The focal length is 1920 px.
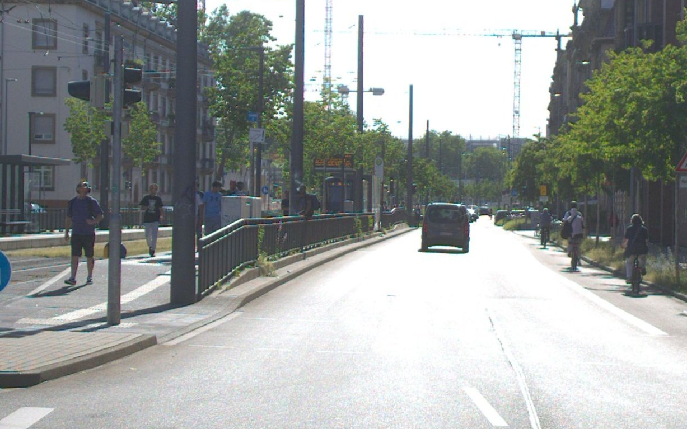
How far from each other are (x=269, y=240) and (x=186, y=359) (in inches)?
676

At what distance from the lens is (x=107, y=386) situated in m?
17.1

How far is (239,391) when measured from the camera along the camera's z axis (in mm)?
17243

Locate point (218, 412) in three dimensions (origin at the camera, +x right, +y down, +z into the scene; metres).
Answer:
(-1.00, 1.58, 15.42)

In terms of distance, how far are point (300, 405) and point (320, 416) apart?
1.06 meters

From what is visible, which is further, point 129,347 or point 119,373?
point 129,347

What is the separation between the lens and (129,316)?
92.5ft

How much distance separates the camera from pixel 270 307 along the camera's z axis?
103ft

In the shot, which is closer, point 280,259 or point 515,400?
point 515,400

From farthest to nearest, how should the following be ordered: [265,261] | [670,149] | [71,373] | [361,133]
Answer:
[361,133]
[670,149]
[265,261]
[71,373]

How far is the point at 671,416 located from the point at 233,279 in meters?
16.3

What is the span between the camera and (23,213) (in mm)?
69312

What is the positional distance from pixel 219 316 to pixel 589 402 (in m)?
12.4

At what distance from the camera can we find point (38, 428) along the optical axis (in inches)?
547

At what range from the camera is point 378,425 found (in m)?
15.5

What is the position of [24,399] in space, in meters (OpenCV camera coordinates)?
(-2.61, 1.50, 15.71)

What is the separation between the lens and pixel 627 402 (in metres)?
17.4

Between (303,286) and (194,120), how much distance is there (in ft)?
35.9

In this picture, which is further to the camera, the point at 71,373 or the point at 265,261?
the point at 265,261

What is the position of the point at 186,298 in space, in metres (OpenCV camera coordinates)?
(-2.64, 1.40, 32.19)

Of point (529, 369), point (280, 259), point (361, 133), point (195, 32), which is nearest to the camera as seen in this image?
point (529, 369)

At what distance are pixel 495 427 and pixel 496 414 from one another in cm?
112

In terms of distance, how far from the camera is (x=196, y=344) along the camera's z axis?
894 inches
